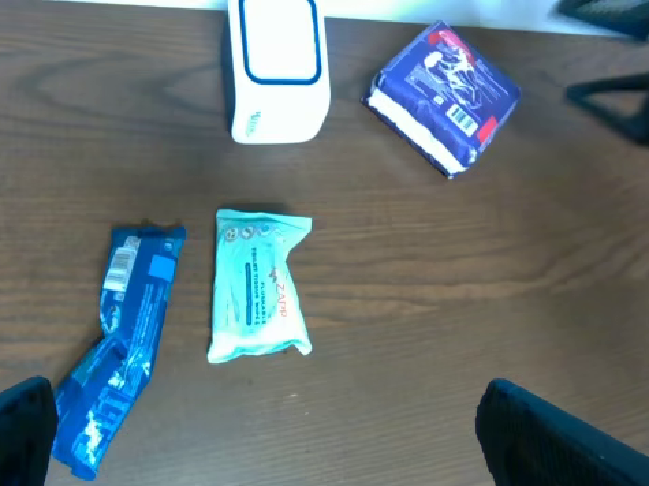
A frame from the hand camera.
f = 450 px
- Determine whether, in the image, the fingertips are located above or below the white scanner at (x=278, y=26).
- Below
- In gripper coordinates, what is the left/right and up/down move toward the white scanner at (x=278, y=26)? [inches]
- 0.4 in to the right, 3.0 in up
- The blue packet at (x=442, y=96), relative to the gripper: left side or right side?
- Right
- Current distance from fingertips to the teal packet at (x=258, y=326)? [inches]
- About 9.8 in
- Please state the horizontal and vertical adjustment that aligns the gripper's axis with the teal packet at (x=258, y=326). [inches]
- 0.2 in to the left, 5.3 in down
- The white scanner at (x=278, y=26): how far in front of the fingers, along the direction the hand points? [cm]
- About 36.1 cm
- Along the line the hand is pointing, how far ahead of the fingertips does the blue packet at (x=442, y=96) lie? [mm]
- About 392 mm
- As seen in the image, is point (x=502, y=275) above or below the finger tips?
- Above
